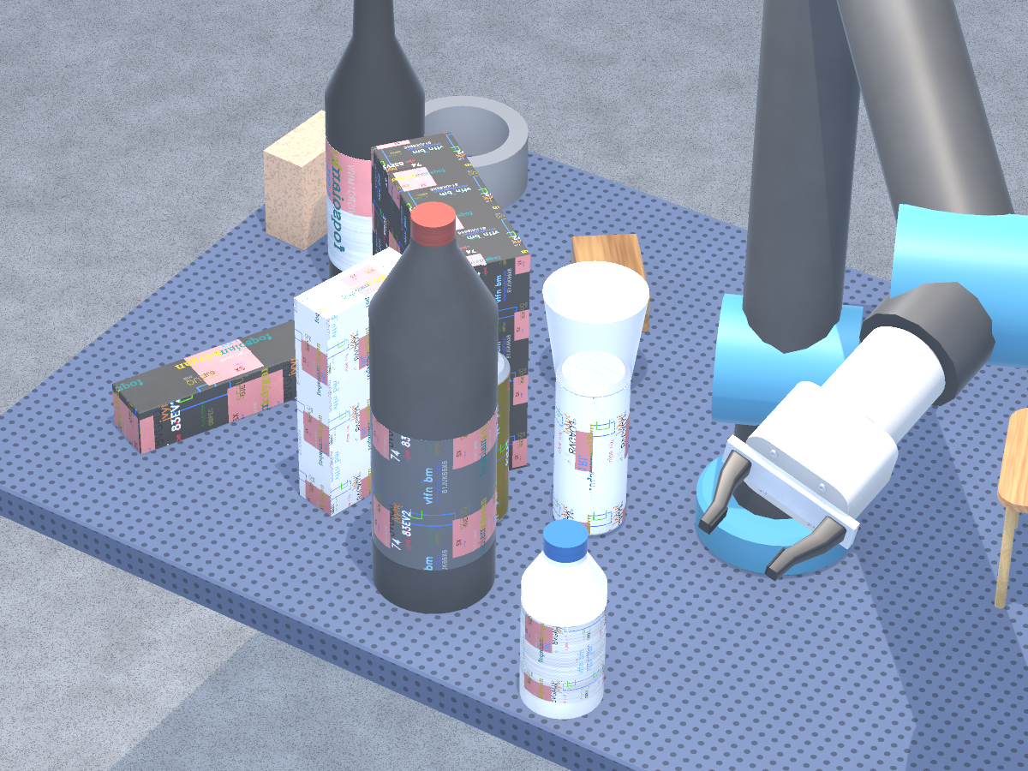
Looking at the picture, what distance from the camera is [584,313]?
2.768 metres

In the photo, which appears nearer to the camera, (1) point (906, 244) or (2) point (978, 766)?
(1) point (906, 244)

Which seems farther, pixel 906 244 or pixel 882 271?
pixel 882 271

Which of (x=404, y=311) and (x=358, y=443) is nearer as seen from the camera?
(x=404, y=311)

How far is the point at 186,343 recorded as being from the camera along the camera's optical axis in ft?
9.199

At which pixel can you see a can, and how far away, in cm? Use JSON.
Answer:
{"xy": [591, 440], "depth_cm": 256.6}

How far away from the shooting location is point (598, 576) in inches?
95.35

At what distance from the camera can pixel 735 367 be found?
2.505 meters

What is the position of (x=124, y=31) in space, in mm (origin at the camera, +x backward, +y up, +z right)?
(-4675, 457, -502)

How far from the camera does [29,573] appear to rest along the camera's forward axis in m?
3.812

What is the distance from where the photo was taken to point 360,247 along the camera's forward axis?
2.791m

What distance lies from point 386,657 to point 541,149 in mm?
2011

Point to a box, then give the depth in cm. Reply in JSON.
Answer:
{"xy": [297, 184], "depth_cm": 286.9}

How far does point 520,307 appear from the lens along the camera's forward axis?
2.595 metres

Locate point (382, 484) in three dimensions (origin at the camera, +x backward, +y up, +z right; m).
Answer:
(-2.504, -0.068, -0.091)

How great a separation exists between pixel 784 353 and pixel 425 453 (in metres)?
0.259

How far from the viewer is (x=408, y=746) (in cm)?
360.7

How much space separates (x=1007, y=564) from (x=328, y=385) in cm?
49.4

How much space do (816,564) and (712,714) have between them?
0.170 meters
